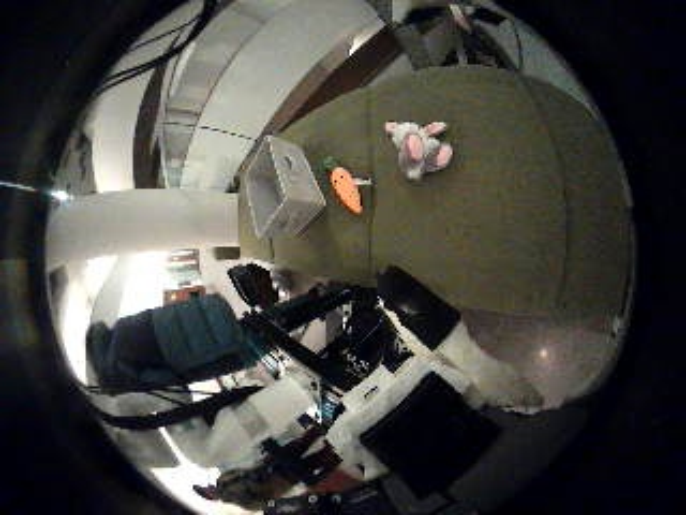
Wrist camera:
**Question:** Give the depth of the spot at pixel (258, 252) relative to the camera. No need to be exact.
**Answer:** about 94 centimeters

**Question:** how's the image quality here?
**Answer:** a bit soft and grainy, with strong fisheye distortion

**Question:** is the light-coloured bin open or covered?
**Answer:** it's open, with no lid on it.

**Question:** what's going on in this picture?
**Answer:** a fisheye view from a robot's wrist shows a plush toy, an orange carrot toy and a light-coloured bin on an olive green surface, with robot hardware at the bottom.

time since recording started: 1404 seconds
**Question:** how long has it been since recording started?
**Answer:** it's been 1404 seconds since recording started.

